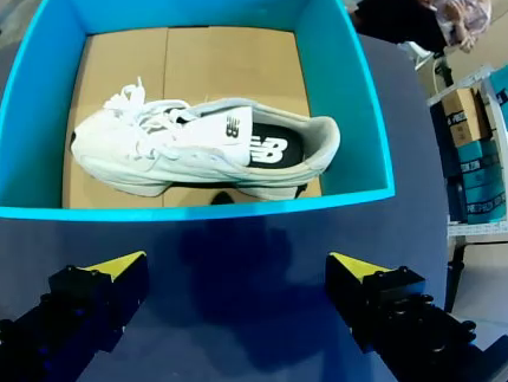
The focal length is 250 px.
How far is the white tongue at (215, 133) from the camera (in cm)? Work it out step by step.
Real span ≈ 6.3 cm
Endpoints: (179, 130), (250, 136)
Span in pixels = sqrt((250 - 179)^2 + (136 - 130)^2) = 71 px
Depth = focal length * real span / span in pixels = 250 * 6.3 / 71 = 22.2 cm
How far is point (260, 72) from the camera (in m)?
0.351
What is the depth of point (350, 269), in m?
0.088
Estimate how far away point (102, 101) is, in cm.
30.3
